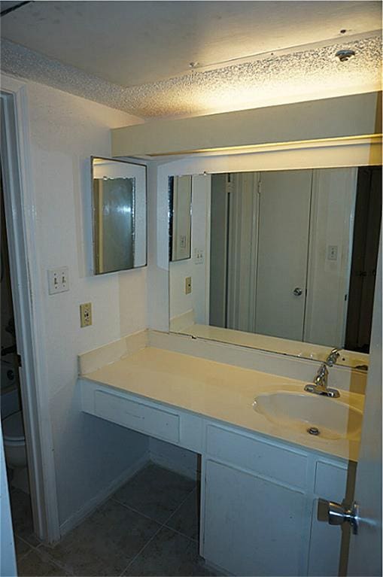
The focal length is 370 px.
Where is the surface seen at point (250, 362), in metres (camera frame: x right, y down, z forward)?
(0.30, 0.38, 1.89)

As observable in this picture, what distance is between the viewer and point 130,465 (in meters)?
2.28

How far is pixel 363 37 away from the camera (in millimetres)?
1059

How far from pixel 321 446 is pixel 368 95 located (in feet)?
3.94

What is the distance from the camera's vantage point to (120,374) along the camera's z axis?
185 centimetres

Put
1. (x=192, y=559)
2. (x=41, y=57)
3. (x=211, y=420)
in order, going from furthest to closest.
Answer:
(x=192, y=559)
(x=211, y=420)
(x=41, y=57)

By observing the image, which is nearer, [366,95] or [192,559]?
[366,95]

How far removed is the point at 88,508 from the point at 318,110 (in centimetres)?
216

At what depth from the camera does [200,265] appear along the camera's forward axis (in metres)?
2.09

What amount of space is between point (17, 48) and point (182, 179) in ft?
3.25

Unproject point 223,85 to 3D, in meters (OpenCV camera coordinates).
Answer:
(0.13, -0.82, 1.48)

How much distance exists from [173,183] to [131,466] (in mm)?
1718

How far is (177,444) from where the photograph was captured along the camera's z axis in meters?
1.58

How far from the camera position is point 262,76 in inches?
54.4

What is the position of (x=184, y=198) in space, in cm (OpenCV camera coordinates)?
(-4, -49, 203)

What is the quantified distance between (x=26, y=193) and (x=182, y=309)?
1.03 metres

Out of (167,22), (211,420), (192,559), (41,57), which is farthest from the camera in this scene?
(192,559)

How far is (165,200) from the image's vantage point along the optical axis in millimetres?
2066

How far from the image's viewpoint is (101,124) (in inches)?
69.8

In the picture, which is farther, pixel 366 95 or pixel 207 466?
pixel 207 466

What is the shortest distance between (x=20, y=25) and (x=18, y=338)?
1.16 m

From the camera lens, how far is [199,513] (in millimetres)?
2008

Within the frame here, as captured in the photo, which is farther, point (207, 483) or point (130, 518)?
point (130, 518)
